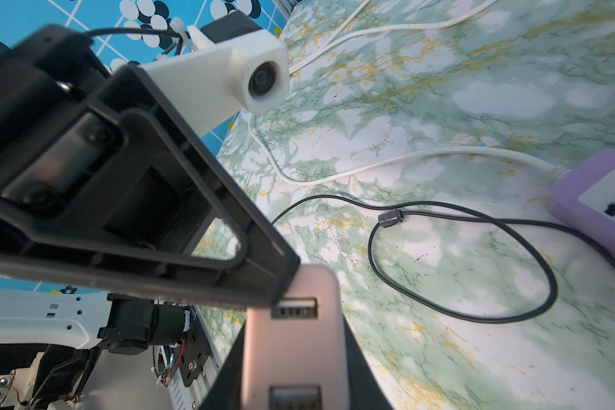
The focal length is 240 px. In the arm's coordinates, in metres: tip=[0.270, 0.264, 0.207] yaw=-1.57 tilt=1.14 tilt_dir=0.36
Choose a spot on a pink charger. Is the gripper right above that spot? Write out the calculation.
Pink charger: pixel (294, 352)
Spot straight below the gripper: (285, 327)
Gap right in the picture: about 0.026 m
Gap up in the picture: about -0.008 m
Picture right, in the arm's axes = (cos(yaw), sin(yaw)) = (cos(-1.57), sin(-1.57)) = (0.001, -1.000)
Picture up, in the arm's axes = (-sin(yaw), cos(yaw)) = (1.000, 0.001)
Move = gap right * picture right + gap up * picture up = 0.026 * (0.001, -1.000) + (-0.008) * (1.000, 0.001) = (-0.008, -0.026) m
Target = tip + move = (0.270, 0.264) + (-0.008, -0.026) = (0.262, 0.238) m
Length of the move = sqrt((-0.008)^2 + (-0.026)^2) = 0.027 m
Lined up (within 0.02 m)? 0.027 >= 0.02, so no
